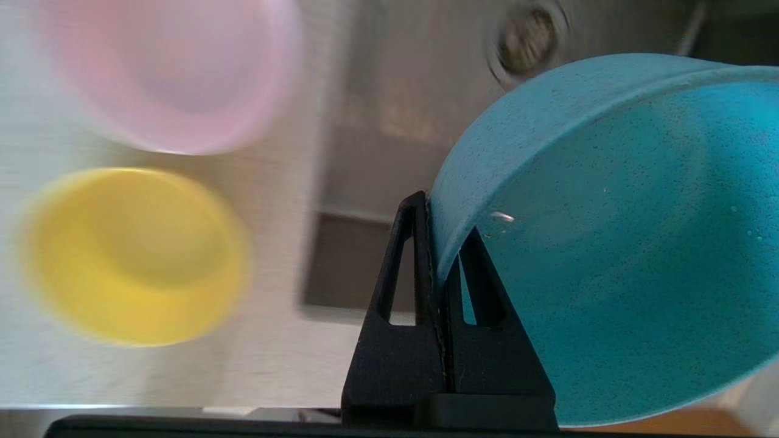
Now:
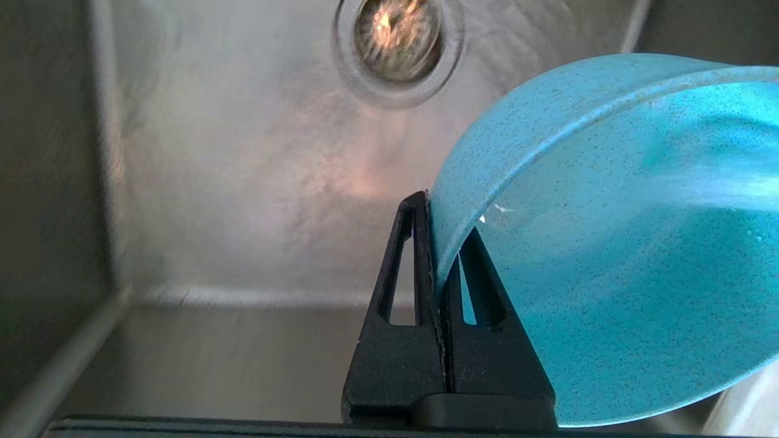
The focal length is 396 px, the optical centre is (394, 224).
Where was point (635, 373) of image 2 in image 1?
moved
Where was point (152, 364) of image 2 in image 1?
[354, 246]
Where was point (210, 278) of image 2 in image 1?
[372, 201]
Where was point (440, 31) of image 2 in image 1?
[553, 43]
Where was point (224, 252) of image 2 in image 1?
[384, 184]
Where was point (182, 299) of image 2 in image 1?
[353, 214]
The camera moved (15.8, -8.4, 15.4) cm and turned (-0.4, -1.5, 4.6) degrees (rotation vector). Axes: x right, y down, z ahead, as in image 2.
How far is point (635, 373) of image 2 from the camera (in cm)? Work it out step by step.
Same point in image 1: it moved, so can't triangulate
Depth ~ 13.4 cm
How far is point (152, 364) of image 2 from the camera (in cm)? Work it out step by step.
Same point in image 1: (354, 246)
Lens distortion: small
Without the rotation = (354, 246) rotated by (0.4, 1.5, -4.6) degrees = (366, 246)
Disparity in x = 366 - 152 = 214 px
Pixels from centre = 366 - 394 = -28 px
Depth = (focal length * move right - pixels from centre * move ahead) / disparity = (396 * 15.8 - (-28) * 15.4) / 214 = (6256.8 - (-431.2)) / 214 = 6688 / 214 = 31.3 cm
